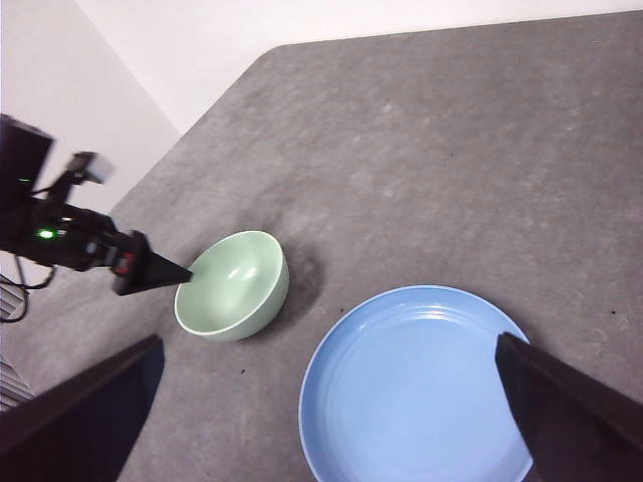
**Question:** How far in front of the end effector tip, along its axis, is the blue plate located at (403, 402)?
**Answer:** 0.204 m

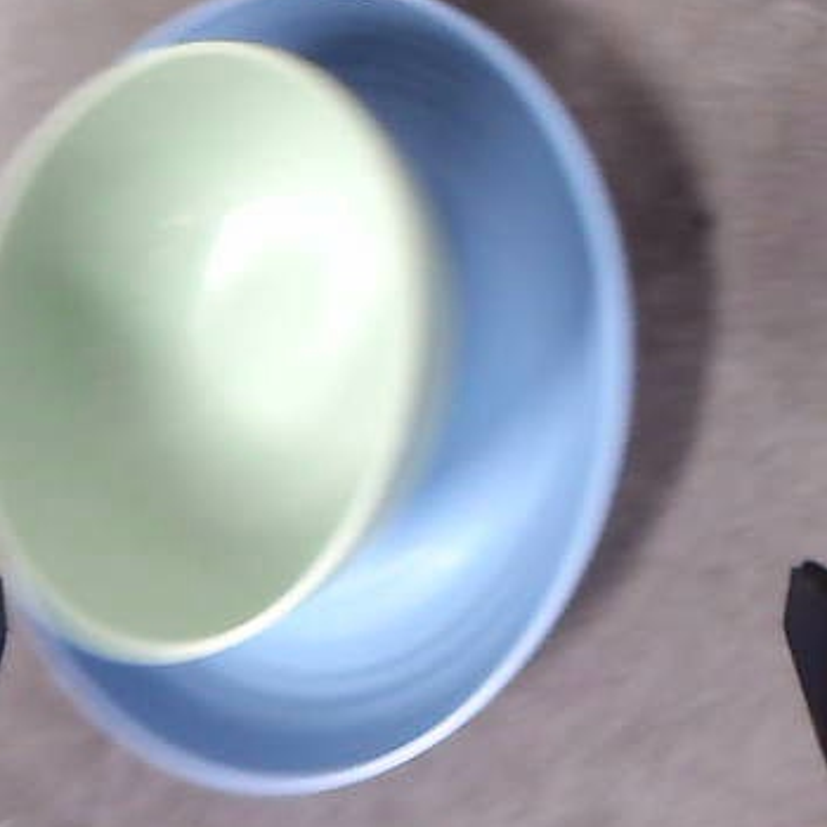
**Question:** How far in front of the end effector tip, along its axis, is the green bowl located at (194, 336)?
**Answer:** 0.178 m

